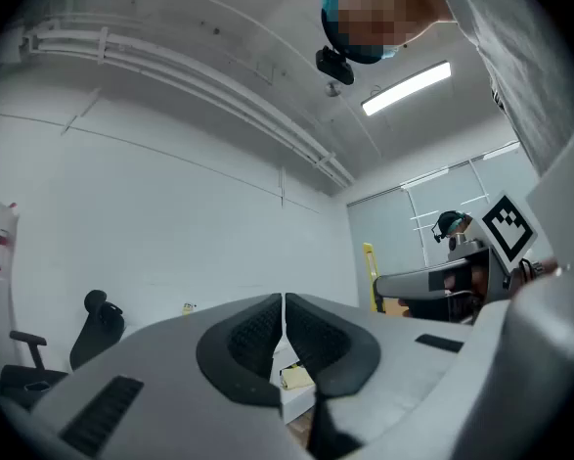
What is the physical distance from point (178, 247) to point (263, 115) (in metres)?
1.516

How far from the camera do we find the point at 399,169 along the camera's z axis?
1.964 meters

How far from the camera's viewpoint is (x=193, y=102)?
4.168 feet

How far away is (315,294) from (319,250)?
0.630 metres

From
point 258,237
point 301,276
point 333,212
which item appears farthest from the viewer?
point 333,212

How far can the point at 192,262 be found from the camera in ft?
3.313

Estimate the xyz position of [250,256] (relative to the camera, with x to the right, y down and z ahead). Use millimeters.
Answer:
(-345, 259, 1376)

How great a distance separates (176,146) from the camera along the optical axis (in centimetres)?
106.5

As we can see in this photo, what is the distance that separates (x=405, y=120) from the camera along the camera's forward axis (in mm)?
1893

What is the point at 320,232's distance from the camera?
89.85 inches

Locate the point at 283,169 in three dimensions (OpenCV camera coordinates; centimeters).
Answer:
(-5.4, -86.6, 201.9)

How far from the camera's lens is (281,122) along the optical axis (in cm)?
144.0

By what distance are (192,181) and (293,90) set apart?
214.5 cm

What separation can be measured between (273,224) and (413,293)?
5.187ft

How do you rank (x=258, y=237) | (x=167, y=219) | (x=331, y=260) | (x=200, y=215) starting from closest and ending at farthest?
(x=167, y=219) < (x=200, y=215) < (x=258, y=237) < (x=331, y=260)

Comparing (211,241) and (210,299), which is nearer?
(210,299)

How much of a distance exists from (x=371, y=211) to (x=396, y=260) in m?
0.867

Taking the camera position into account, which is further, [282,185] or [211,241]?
[282,185]

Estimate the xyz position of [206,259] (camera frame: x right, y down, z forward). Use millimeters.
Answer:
(-646, 246, 1093)

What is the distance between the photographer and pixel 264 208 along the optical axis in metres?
1.639

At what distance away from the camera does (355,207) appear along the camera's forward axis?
2461 mm

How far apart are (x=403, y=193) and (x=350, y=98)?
1747mm

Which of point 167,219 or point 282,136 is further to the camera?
point 282,136
